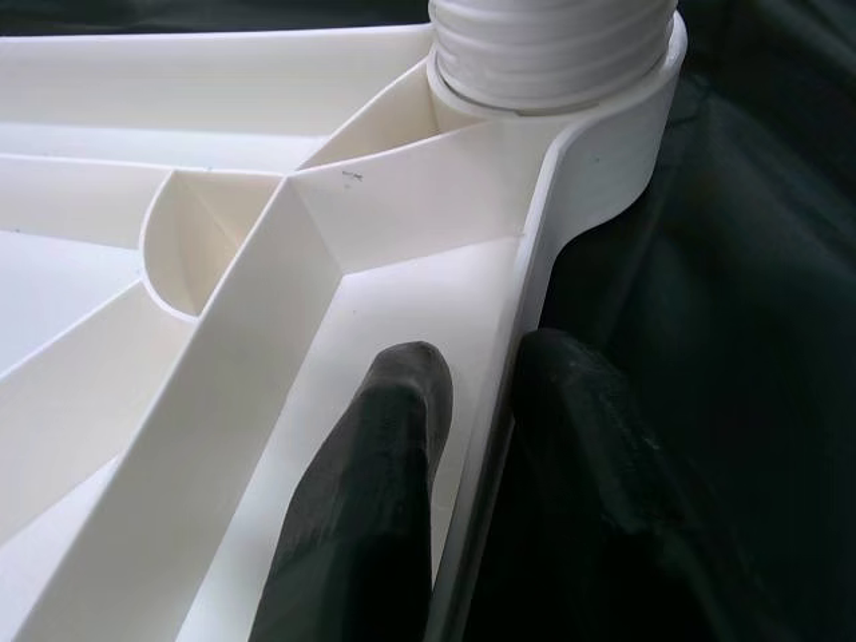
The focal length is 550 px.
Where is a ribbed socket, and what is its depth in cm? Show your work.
Pixel: (557, 47)
Opposite edges: (436, 56), (660, 56)
Size in pixels = 660 - 436 = 224 px
Real size ≈ 4.5 cm
Depth = focal length * real size / size in pixels = 550 * 4.5 / 224 = 11.0 cm
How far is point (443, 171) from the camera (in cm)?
13.0
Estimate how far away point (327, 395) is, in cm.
13.3
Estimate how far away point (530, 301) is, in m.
0.101
